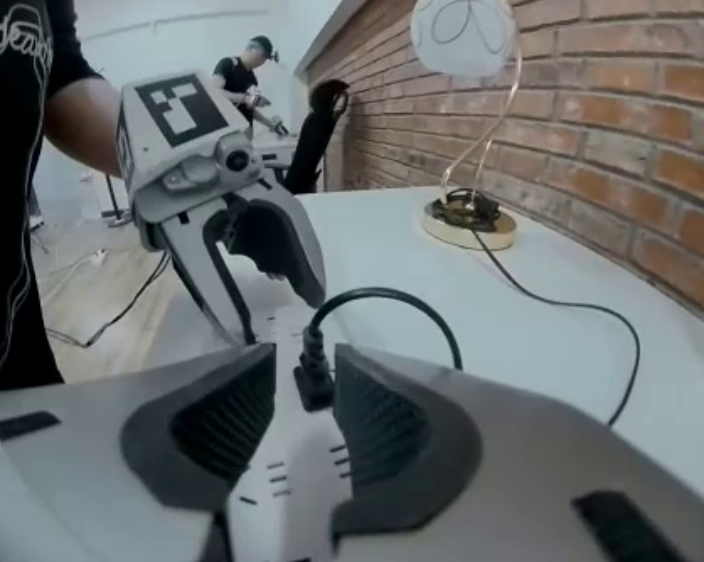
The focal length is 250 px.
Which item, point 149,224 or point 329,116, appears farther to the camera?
point 329,116

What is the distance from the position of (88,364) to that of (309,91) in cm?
263.0

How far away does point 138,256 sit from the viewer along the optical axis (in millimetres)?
1390

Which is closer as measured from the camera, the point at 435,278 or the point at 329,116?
the point at 435,278

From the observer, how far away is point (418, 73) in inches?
24.85

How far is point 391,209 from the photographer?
480 mm

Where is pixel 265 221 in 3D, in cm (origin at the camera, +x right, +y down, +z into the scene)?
(-6.9, -4.6, 19.0)

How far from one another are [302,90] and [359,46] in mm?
1450

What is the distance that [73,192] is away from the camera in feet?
5.160

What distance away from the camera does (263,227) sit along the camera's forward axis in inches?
7.64

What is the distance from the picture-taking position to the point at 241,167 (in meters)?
0.158

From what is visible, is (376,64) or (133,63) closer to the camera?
(376,64)

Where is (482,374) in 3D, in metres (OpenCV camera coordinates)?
(0.098, 0.072, 0.189)

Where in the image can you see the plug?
[315, 376]

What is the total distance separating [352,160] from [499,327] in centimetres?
127.8

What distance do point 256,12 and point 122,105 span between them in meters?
2.849

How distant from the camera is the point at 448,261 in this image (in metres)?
0.325

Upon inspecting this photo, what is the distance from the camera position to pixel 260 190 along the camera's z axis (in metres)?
0.179
